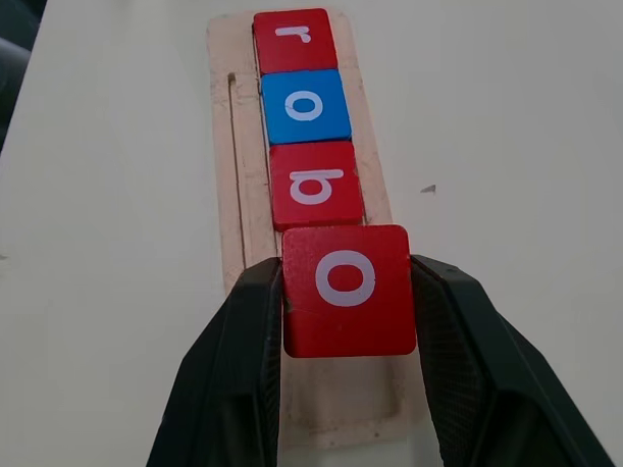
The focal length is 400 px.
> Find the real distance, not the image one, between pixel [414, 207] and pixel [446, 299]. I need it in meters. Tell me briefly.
~0.101 meters
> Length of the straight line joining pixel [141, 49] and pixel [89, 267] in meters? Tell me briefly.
0.105 meters or so.
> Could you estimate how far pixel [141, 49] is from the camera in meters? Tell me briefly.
About 0.185 meters from the camera.
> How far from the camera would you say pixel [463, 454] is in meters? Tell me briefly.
Depth: 0.070 meters.
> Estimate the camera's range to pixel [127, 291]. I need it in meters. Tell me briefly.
Close to 0.154 meters.
